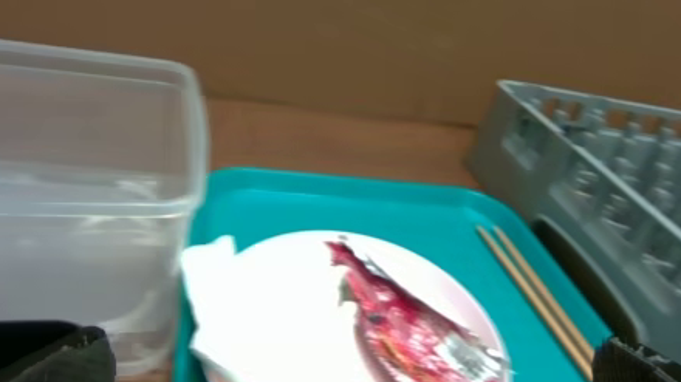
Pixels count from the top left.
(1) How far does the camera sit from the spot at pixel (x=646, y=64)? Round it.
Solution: About 0.70 metres.
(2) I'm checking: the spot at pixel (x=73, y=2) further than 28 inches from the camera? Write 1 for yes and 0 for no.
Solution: 0
